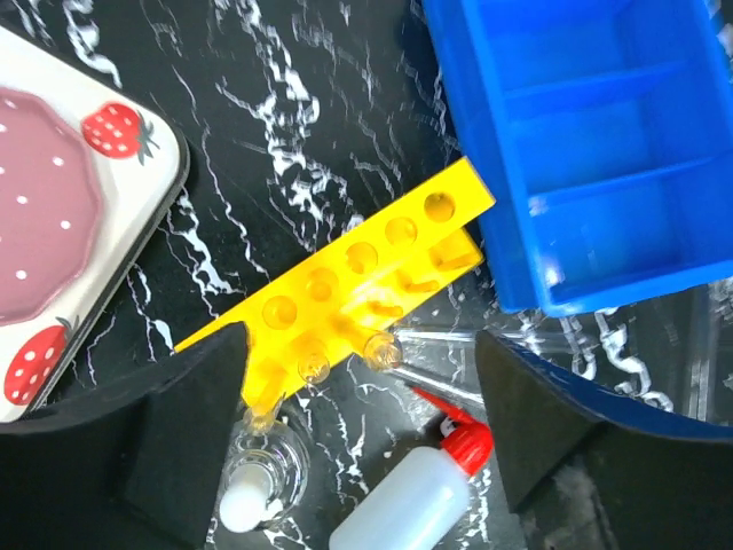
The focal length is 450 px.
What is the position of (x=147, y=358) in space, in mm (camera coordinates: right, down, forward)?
(-179, 64, 360)

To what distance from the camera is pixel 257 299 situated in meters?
0.285

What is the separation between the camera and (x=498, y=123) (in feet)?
1.045

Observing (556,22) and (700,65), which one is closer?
(700,65)

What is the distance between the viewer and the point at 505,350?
0.118 metres

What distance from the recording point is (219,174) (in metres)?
0.379

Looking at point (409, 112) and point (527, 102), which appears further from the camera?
point (409, 112)

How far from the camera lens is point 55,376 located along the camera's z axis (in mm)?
336

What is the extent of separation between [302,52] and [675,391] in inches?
18.03

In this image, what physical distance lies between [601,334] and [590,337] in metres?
0.012

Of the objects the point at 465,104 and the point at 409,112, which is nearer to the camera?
the point at 465,104

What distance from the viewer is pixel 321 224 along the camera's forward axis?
38.5 cm

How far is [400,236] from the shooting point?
0.300 metres

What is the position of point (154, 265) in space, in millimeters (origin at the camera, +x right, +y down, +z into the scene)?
(-177, -11, 367)

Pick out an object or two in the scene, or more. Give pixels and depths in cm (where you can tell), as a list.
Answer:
- yellow holed tube rack [367, 264]: 29.6 cm
- blue bin [596, 149]: 41.3 cm
- translucent white red-capped squeeze bottle [401, 510]: 32.2 cm
- small clear glass flask [266, 472]
- strawberry-patterned tray [69, 229]: 34.8 cm

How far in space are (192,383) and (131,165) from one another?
333 millimetres

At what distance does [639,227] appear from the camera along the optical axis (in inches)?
16.13

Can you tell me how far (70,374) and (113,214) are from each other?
0.132 metres
